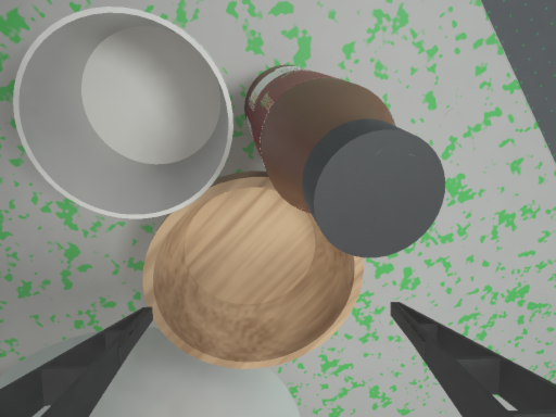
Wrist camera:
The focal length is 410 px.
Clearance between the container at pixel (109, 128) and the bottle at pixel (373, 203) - 0.008 m
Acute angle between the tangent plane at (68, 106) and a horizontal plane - 87 degrees
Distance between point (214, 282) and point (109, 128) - 0.100 m
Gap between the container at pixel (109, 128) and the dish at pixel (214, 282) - 0.005 m
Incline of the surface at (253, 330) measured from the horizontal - 68 degrees
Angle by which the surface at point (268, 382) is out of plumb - 3 degrees
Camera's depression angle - 67 degrees
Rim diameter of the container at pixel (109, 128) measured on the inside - 0.068 m
